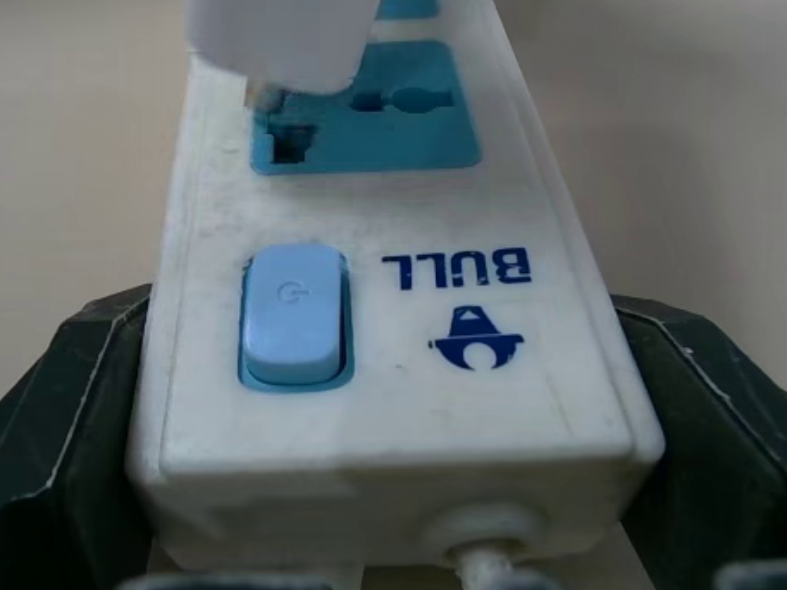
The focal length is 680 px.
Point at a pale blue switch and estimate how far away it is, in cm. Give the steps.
Pixel: (291, 313)
Opposite edges: (241, 316), (350, 316)
Size in the image = 350 - 241 = 109 px
Actual size ≈ 1.2 cm
Depth = focal length * actual size / size in the image = 680 * 1.2 / 109 = 7.5 cm
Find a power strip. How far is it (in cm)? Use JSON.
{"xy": [379, 348], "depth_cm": 7.2}
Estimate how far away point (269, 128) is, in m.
0.094
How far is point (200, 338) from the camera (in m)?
0.073
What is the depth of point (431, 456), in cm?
6.5
